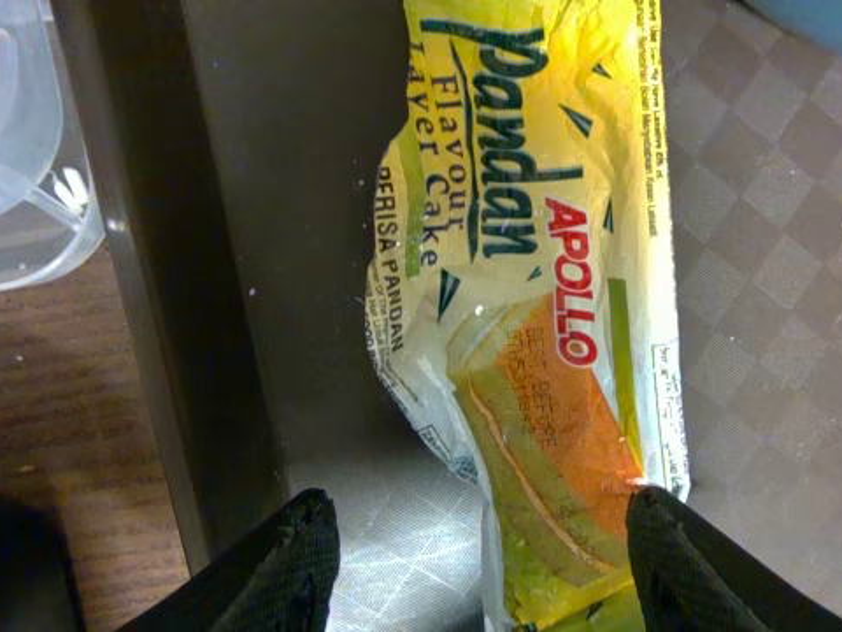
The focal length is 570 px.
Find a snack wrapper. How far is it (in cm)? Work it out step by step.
Location: (521, 297)
Edges: (366, 324), (674, 305)
Apparent span = sqrt((674 - 366)**2 + (324 - 305)**2) = 309 px
True span ~ 5.3 cm
Distance = focal length * true span / apparent span = 570 * 5.3 / 309 = 9.8 cm
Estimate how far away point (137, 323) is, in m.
0.10
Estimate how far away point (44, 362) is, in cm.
10.3
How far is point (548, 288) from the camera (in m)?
0.10
